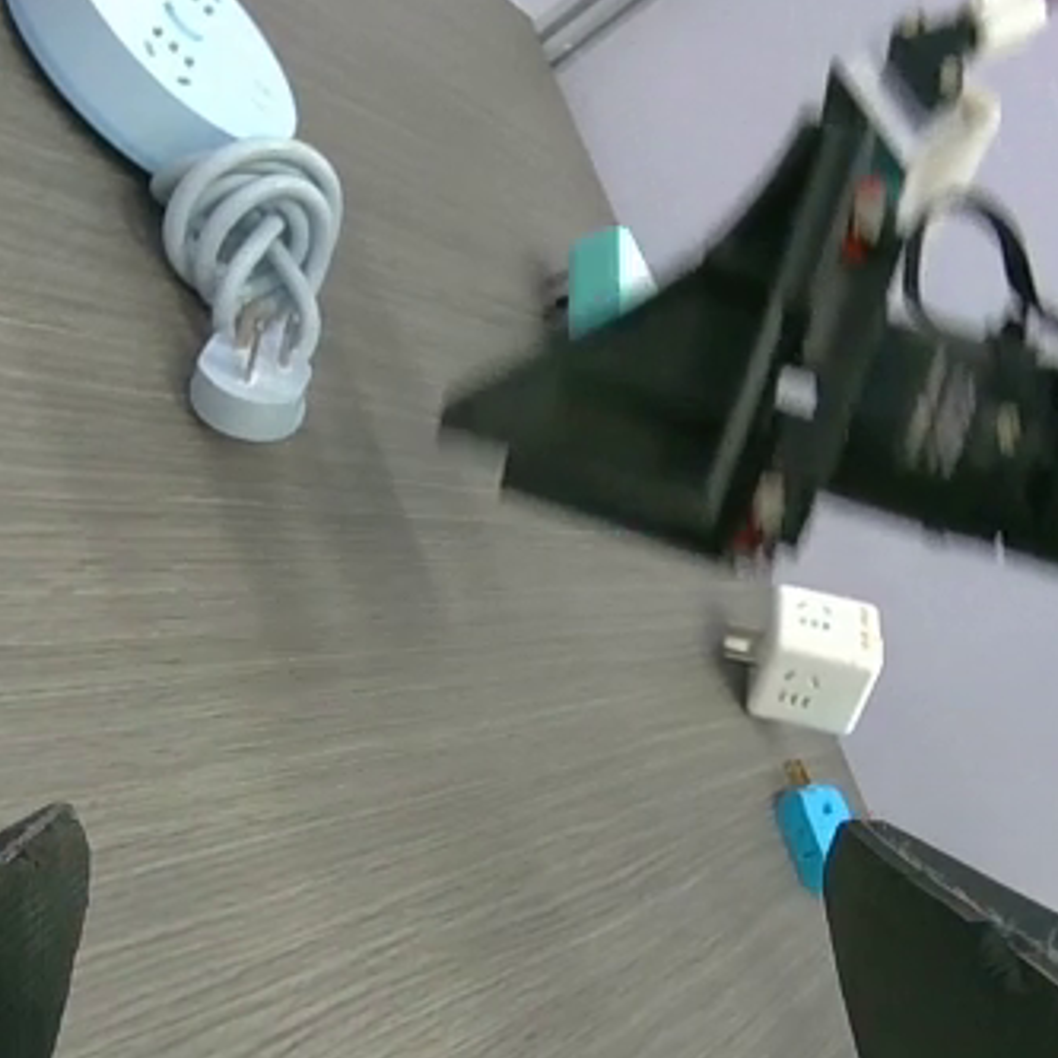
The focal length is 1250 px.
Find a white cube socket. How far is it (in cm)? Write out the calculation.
Location: (821, 643)
Edges: (801, 724), (834, 595)
Span in the image = √((834 − 801)² + (724 − 595)²) = 133 px
True span ≈ 7.0 cm
Depth = focal length × true span ÷ span in the image = 1250 × 7.0 ÷ 133 = 65.8 cm
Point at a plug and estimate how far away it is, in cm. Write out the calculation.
Location: (249, 389)
Edges: (241, 440), (260, 317)
Span in the image = √((260 − 241)² + (440 − 317)²) = 124 px
True span ≈ 4.0 cm
Depth = focal length × true span ÷ span in the image = 1250 × 4.0 ÷ 124 = 40.3 cm
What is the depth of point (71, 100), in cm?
38.7
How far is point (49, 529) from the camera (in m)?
0.320
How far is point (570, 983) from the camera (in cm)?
43.2
